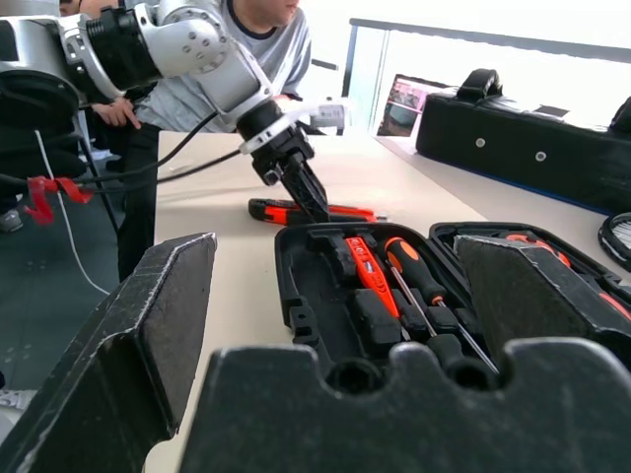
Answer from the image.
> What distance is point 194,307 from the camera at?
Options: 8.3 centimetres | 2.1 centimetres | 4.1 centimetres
8.3 centimetres
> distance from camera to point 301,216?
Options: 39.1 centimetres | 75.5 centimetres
39.1 centimetres
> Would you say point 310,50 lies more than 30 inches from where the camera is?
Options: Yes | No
Yes
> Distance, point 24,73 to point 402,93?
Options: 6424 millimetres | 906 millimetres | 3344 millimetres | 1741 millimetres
906 millimetres
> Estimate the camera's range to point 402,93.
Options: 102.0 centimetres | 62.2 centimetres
102.0 centimetres
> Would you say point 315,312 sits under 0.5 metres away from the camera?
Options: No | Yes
Yes
